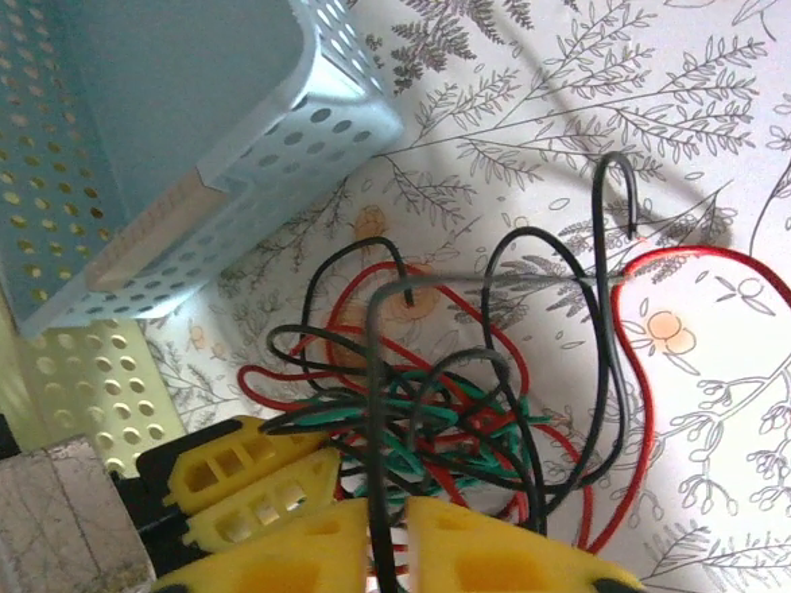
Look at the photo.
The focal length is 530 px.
Left or right: which way must the jaws travel to line up with the blue basket at (144, 135)? -> Confirmed: left.
Based on the wrist camera, what up or down move of the end effector aligns it with the blue basket at (144, 135)? -> 4.0 cm up in the tool frame.
How much further along its pointing direction must the tool tip go to reach the level of the blue basket at (144, 135)? -> Still 28.0 cm.
